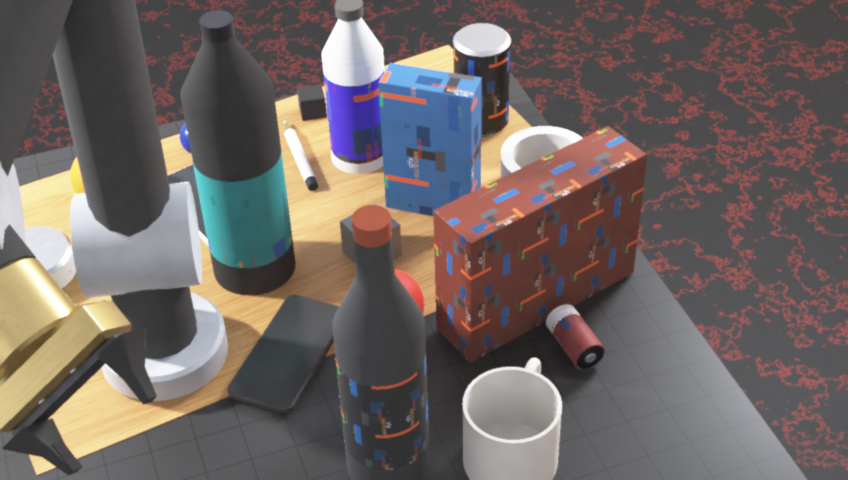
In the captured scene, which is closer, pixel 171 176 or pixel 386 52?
pixel 171 176

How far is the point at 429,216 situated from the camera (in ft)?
4.701

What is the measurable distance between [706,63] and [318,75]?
0.910 m

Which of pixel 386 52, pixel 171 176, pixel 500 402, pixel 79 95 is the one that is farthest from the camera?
pixel 386 52

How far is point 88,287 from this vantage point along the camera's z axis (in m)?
1.150

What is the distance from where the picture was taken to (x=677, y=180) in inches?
106.33

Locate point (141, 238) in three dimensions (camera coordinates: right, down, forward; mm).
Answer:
(-249, -1, 1135)

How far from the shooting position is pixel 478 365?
1268mm

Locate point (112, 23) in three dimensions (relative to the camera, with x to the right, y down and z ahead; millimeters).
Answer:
(-248, -173, 1025)

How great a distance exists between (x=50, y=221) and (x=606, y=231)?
62.2cm

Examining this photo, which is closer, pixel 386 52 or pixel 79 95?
pixel 79 95

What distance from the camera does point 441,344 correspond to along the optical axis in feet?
4.234

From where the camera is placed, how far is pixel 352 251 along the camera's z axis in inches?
53.95

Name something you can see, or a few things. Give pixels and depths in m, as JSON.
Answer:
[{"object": "battery", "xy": [575, 337], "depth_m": 1.250}, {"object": "box", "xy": [429, 137], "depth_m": 1.358}]

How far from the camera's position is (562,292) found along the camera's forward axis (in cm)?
129.7

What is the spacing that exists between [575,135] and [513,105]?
14.9 centimetres

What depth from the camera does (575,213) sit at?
1233 millimetres

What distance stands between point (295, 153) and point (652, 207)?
4.241 ft
